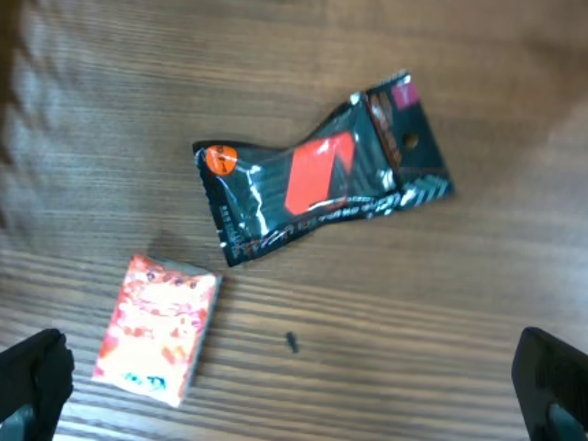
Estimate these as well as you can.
Quick check: width of the small red packet in inches?
Answer: Something like 2.0 inches.
Give me a length estimate for the small red packet. (Unit: inches)
Answer: I'd guess 2.8 inches.
Estimate the camera's range to the small red packet. (Unit: inches)
Answer: 9.4 inches.
